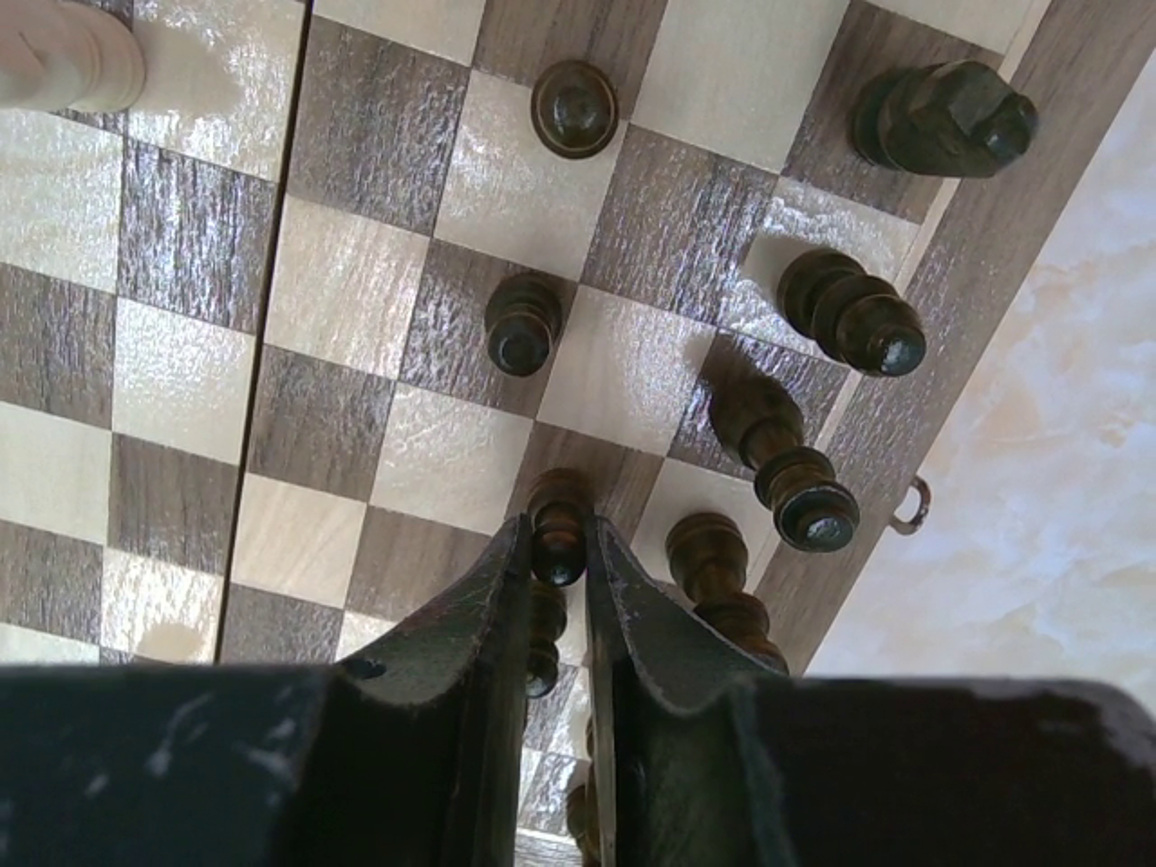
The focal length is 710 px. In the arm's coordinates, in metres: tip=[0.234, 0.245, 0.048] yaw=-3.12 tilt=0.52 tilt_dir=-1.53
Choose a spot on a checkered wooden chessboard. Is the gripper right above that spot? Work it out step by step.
Checkered wooden chessboard: at (172, 371)
Spot straight below the gripper: (560, 535)
Gap right in the picture ≈ -0.081 m
Gap up in the picture ≈ 0.032 m
Picture right, in the arm's axes = (cos(yaw), sin(yaw)) = (cos(-3.12), sin(-3.12)) = (-1.000, -0.022)
Picture up, in the arm's axes = (-sin(yaw), cos(yaw)) = (0.022, -1.000)
Move = gap right * picture right + gap up * picture up = -0.081 * (-1.000, -0.022) + 0.032 * (0.022, -1.000) = (0.082, -0.030) m
Target = tip + move = (0.234, 0.245) + (0.082, -0.030) = (0.316, 0.215) m
Length of the move = sqrt(0.082^2 + (-0.030)^2) = 0.087 m
Lined up (within 0.02 m)? 0.087 >= 0.02, so no
